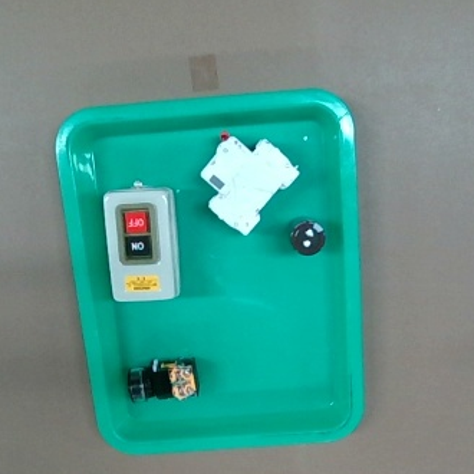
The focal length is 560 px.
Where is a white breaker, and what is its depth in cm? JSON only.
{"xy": [244, 175], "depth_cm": 48.6}
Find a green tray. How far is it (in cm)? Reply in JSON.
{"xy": [266, 318], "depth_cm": 55.2}
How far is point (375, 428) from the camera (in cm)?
58.1
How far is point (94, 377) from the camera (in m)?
0.537
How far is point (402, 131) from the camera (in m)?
0.508
